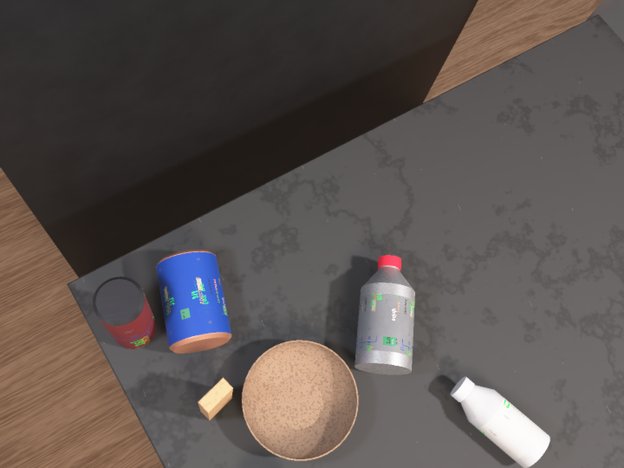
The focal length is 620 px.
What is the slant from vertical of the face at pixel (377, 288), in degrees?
54
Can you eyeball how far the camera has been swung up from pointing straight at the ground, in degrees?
23
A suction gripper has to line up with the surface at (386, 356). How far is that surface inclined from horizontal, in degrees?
9
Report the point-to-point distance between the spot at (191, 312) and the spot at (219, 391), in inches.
4
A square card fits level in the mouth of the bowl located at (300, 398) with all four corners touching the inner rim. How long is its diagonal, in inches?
5
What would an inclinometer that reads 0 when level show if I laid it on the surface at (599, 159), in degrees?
0
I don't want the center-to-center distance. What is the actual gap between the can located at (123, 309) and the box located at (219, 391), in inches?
4
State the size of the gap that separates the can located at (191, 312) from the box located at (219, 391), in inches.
2
